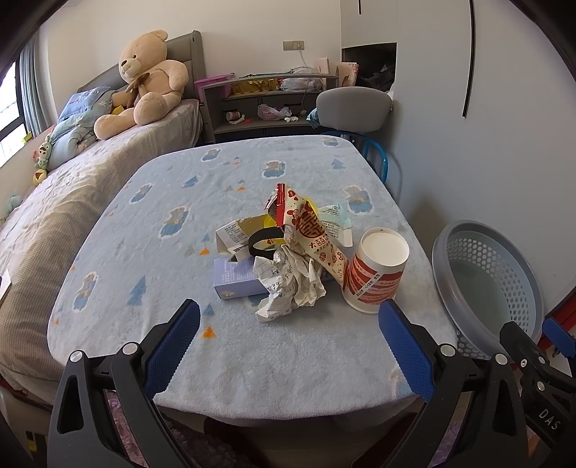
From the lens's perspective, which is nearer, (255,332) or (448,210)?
(255,332)

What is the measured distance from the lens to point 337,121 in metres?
0.873

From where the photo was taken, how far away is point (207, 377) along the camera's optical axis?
19.3cm

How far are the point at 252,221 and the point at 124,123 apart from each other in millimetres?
1368

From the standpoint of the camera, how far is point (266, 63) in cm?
135.3

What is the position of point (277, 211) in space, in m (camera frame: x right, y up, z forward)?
(-0.011, 0.032, 0.202)

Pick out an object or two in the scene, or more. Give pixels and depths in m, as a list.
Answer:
- grey chair (355, 107): 0.792 m
- upside-down red-and-white paper cup (376, 275): 0.201 m
- torn white carton (234, 234): 0.250 m
- light blue fleece cover (179, 201): 0.419 m
- teddy bear (143, 83): 0.971 m
- red-and-cream snack wrapper (311, 232): 0.226 m

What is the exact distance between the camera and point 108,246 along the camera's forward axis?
33.9 centimetres

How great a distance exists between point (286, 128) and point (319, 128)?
0.204 meters

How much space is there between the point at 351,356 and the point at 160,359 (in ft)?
0.638

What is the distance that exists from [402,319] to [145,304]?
0.306 metres

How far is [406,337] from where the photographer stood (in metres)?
0.080

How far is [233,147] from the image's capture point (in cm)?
59.6

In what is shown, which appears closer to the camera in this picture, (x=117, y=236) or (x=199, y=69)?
(x=117, y=236)

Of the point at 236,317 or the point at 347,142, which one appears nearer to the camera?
the point at 236,317

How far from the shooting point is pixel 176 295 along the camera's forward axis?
0.265 m

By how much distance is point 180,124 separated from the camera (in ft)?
3.488

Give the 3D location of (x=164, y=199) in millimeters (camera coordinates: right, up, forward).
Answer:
(-277, 103, 430)
